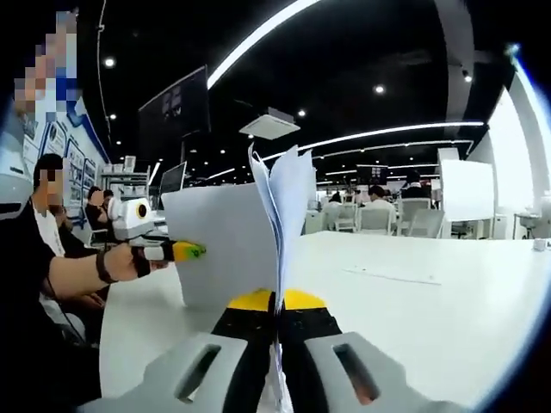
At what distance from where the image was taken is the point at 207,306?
275 mm

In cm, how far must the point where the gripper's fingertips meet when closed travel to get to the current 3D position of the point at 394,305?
27.1

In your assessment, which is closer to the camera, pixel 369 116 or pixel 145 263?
pixel 145 263

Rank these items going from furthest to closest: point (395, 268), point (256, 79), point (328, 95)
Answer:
1. point (328, 95)
2. point (256, 79)
3. point (395, 268)

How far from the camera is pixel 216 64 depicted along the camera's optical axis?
183.4 cm

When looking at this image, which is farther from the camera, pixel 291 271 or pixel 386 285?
pixel 291 271

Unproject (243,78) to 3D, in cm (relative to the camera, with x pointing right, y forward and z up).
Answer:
(-50.8, 225.2, 203.1)

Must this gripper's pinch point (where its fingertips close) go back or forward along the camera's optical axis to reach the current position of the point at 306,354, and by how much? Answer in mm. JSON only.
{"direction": "back", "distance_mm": 70}

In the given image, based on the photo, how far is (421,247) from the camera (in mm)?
570

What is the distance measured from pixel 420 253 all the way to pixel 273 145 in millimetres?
4985

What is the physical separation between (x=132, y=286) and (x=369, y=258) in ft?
2.348

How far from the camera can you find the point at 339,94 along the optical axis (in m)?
2.577

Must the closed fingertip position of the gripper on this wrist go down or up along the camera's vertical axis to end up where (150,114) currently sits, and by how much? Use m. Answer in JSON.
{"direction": "up", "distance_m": 0.607}

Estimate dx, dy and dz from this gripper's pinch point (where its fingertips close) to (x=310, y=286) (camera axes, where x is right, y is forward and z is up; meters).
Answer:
(0.067, 0.255, -0.122)

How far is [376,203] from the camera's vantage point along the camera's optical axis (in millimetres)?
2109

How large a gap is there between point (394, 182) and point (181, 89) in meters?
6.617

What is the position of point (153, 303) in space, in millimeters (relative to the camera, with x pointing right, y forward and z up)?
(-244, 265, -188)

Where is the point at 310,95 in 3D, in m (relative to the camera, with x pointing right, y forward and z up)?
(0.607, 2.700, 2.015)

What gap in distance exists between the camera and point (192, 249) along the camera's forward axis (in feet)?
0.774

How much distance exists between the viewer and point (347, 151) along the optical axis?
16.452 feet

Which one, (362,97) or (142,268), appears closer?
(142,268)

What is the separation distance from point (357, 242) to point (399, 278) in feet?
1.501

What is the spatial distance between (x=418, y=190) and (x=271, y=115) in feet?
8.638

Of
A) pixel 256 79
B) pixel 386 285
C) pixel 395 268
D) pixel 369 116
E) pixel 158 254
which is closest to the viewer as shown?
pixel 158 254

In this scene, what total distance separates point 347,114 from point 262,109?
1.778 meters

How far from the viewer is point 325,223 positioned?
3.655 meters

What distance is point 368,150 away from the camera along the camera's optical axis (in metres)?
4.861
